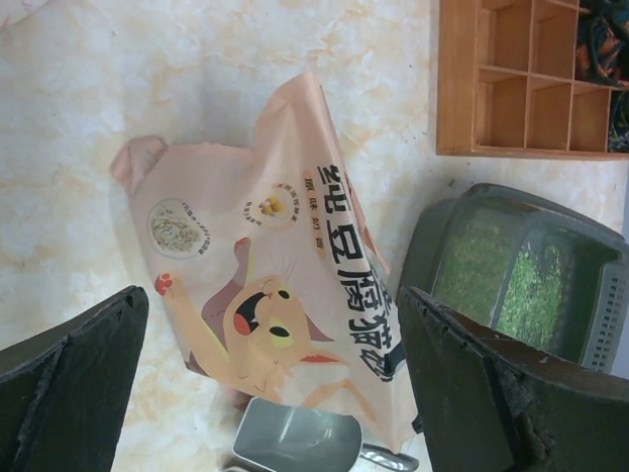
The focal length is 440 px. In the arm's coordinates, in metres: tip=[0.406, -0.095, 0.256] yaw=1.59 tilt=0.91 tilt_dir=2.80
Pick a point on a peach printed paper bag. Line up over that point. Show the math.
Peach printed paper bag: pixel (256, 243)
Going straight down, the gripper lands at: (162, 260)
Gap right in the image ~ 0.053 m
Gap up in the image ~ 0.013 m
Image right, in the arm's axes = (cos(yaw), sin(yaw)) = (cos(1.59), sin(1.59)) = (-0.019, 1.000)
Image up, in the arm's axes = (-sin(yaw), cos(yaw)) = (-1.000, -0.019)
Move = gap right * image right + gap up * image up = 0.053 * (-0.019, 1.000) + 0.013 * (-1.000, -0.019) = (-0.014, 0.053) m
New position = tip + move = (0.406, -0.095) + (-0.014, 0.053) = (0.392, -0.042) m
Distance to move = sqrt((-0.014)**2 + 0.053**2) = 0.055 m
Lined up before the move (within 0.02 m)? 0.055 >= 0.02, so no
